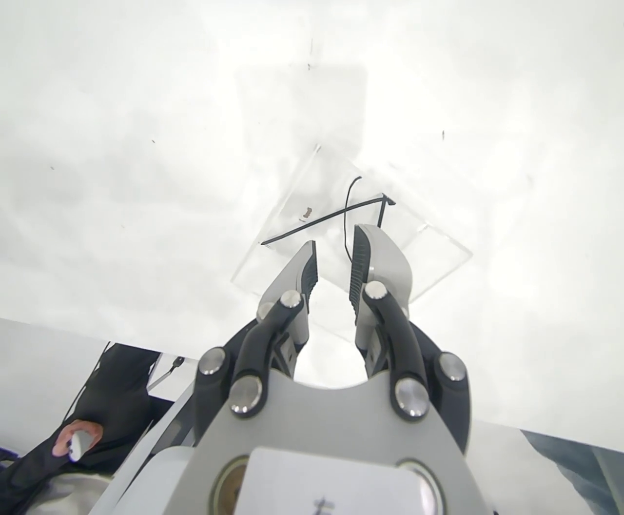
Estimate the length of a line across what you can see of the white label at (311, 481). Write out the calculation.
Actual size ≈ 3.7 cm
Endpoints: (243, 481), (420, 481)
Size in pixels = 420 - 243 = 177 px
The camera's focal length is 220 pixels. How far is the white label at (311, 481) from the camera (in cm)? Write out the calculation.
Depth = focal length · actual size / size in pixels = 220 · 3.7 / 177 = 4.6 cm
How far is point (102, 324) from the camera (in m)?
0.221
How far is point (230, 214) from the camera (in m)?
0.149
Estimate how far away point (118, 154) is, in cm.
13.4
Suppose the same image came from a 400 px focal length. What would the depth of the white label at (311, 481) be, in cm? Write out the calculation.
Depth = focal length · actual size / size in pixels = 400 · 3.7 / 177 = 8.4 cm
